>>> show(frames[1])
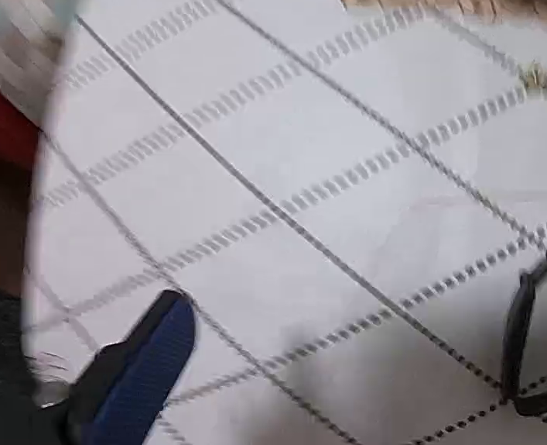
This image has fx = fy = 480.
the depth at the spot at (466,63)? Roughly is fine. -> 7 in
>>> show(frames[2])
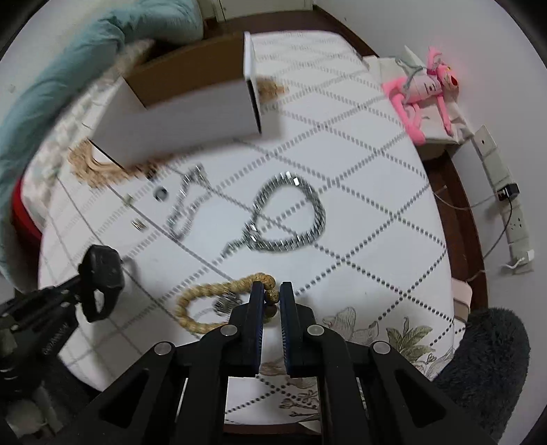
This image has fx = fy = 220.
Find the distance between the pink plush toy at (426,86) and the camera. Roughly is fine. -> 18 in
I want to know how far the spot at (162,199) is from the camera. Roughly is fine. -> 8 in
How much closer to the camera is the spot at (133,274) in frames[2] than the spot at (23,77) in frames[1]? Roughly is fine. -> 5 in
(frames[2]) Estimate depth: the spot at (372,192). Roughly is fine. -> 7 in
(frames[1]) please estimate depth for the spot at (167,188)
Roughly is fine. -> 9 in
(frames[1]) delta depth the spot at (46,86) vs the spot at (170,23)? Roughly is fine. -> 3 in
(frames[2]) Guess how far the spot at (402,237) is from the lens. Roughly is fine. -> 7 in
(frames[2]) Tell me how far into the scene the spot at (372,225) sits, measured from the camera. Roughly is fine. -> 7 in
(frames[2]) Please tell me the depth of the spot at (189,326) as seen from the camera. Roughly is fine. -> 6 in
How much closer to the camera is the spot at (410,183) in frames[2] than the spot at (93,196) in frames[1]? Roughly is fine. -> 2 in
